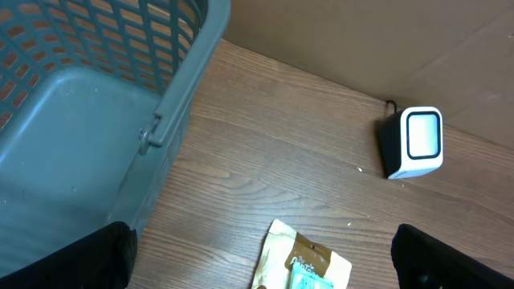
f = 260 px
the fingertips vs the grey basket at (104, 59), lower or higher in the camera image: lower
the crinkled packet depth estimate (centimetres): 42
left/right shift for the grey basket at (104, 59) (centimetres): left 23
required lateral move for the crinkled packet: right
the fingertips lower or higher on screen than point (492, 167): lower
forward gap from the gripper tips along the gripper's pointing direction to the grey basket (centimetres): 33
